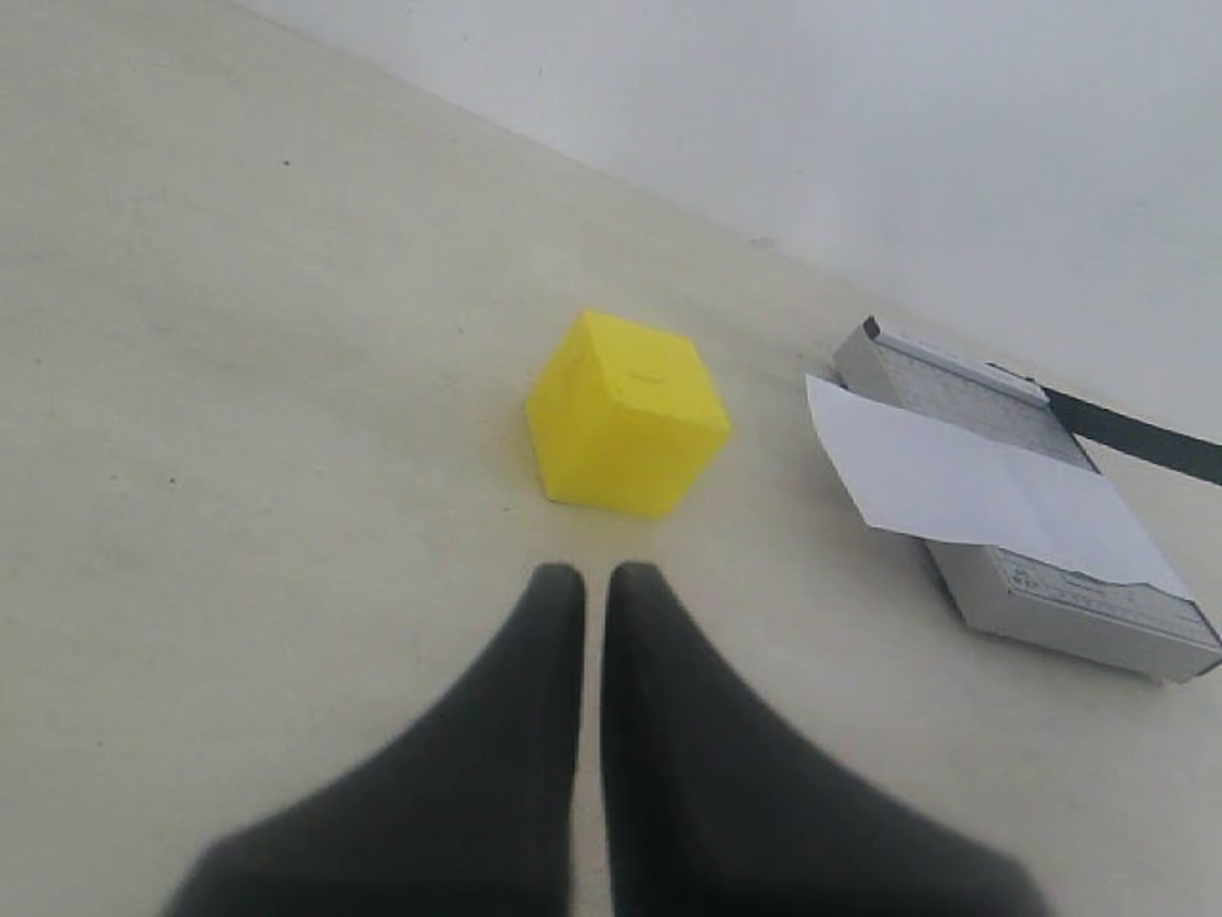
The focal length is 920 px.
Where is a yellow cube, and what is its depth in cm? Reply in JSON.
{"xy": [625, 415], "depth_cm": 36.6}
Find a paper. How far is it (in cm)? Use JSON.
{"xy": [927, 478], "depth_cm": 50.2}
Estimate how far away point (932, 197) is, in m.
0.720
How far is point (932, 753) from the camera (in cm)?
40.1
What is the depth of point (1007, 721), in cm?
44.5
